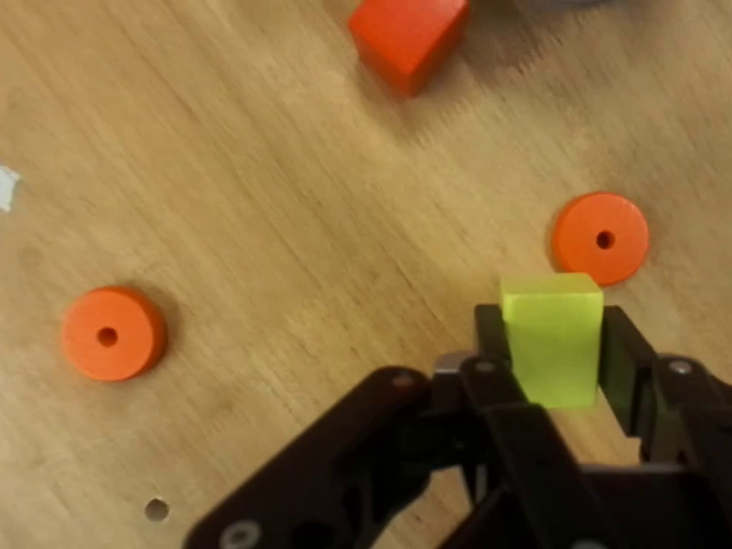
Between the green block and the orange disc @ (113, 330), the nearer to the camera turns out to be the green block.
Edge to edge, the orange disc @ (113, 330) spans 4 cm.
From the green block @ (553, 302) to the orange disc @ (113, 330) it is 17 cm.
